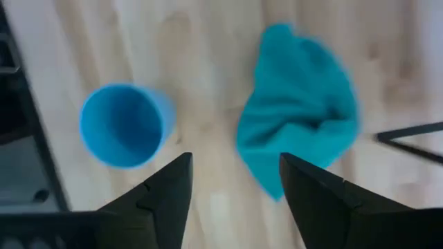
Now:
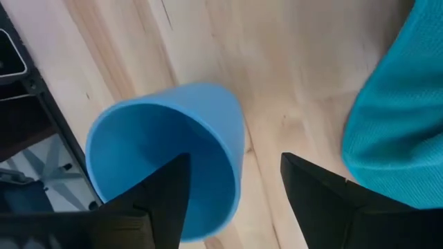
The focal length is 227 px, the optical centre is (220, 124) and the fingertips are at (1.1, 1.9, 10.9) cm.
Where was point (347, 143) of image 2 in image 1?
[238, 137]
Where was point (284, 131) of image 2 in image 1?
[203, 128]
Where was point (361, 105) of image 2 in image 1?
[244, 113]
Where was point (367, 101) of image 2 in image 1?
[247, 111]
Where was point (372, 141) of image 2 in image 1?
[249, 135]
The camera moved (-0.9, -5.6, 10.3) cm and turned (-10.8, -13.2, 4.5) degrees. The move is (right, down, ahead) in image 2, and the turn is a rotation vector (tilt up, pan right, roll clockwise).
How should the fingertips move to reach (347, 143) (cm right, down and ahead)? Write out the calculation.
Match in image 1: (238, 137)
Lens distortion: small
With the camera's turn undone = (238, 137) rotated by (10.8, 13.2, -4.5) degrees = (292, 90)
Parallax in x = 292 − 347 = -55 px
Pixels from centre = 292 − 220 = 72 px
Depth = (focal length × move right − pixels from centre × move ahead) / parallax = (227 × (-0.9) − 72 × 10.3) / (-55) = (-204.3 − 741.6) / (-55) = -945.9 / (-55) = 17.2 cm
Right of the camera ≈ 9.8 cm
Down from the camera ≈ 1.4 cm
Offset = (right, down, depth) − fingertips = (9.8, 1.4, 17.2) − (1.1, 1.9, 10.9) = (8.7, -0.5, 6.3) cm
If I closed now, would that point be between the fingertips? no
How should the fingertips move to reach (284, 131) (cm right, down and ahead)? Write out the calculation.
Match in image 1: (203, 128)
Lens distortion: small
With the camera's turn undone = (203, 128) rotated by (10.8, 13.2, -4.5) degrees = (255, 84)
Parallax in y = 84 − 131 = -47 px
Pixels from centre = 84 − 124 = -40 px
Depth = (focal length × move down − pixels from centre × move ahead) / parallax = (227 × (-5.6) − (-40) × 10.3) / (-47) = (-1271.2 − (-412)) / (-47) = -859.2 / (-47) = 18.3 cm
Right of the camera = (x − centre x) × depth / focal length = (284 − 220) × 18.3 / 227 = 5.2 cm
Down from the camera = (y − centre y) × depth / focal length = (131 − 124) × 18.3 / 227 = 0.6 cm
Offset = (right, down, depth) − fingertips = (5.2, 0.6, 18.3) − (1.1, 1.9, 10.9) = (4.1, -1.3, 7.4) cm
If I closed now, would that point be between the fingertips? no
